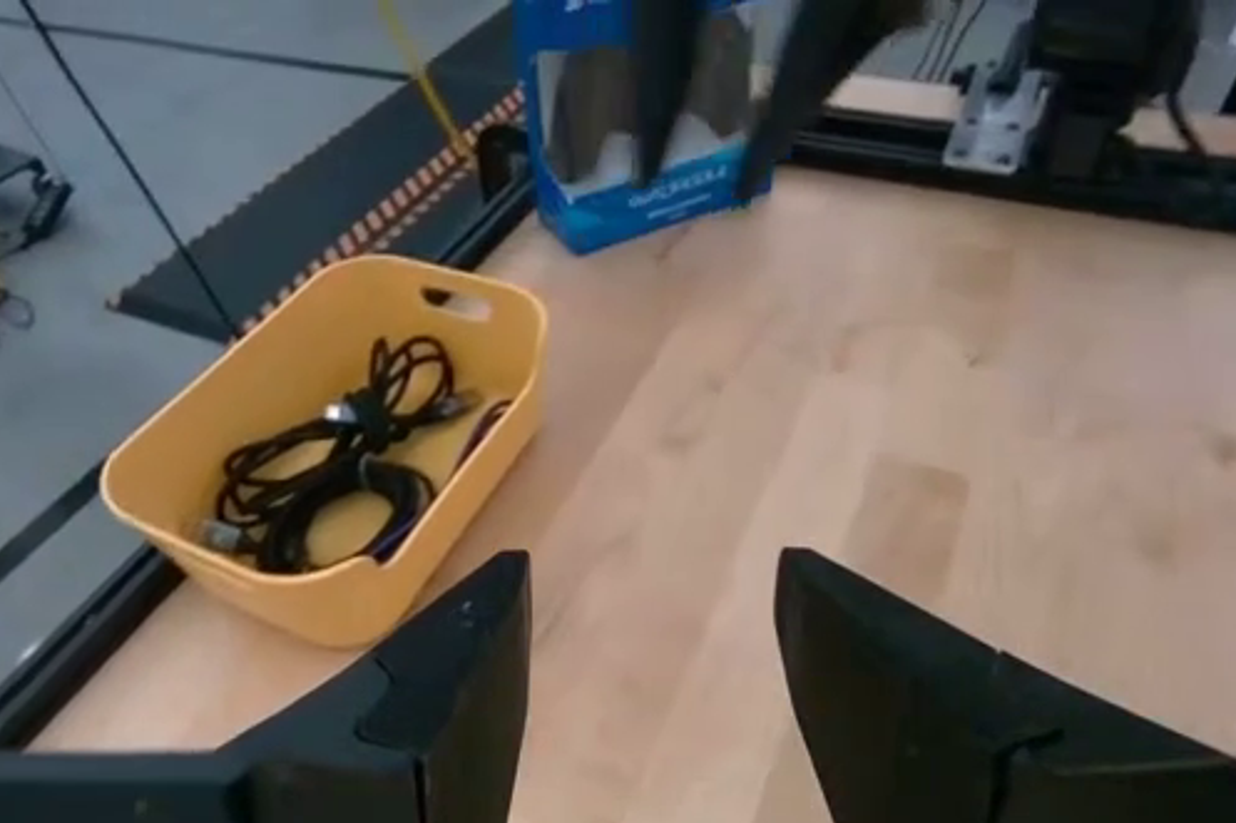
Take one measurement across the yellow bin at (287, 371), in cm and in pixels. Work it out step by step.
Physical span ≈ 14.9 cm
Edges: (235, 349), (470, 515)
Apparent span = √((470 - 235)² + (515 - 349)²) = 288 px
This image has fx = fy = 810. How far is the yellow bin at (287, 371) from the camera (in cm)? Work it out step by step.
Distance from the camera = focal length × physical span / apparent span = 810 × 14.9 / 288 = 41.9 cm
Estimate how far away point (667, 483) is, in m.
0.432
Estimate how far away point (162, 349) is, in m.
1.958
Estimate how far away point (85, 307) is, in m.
2.110
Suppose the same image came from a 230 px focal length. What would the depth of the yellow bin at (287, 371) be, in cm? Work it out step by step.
Distance from the camera = focal length × physical span / apparent span = 230 × 14.9 / 288 = 11.9 cm
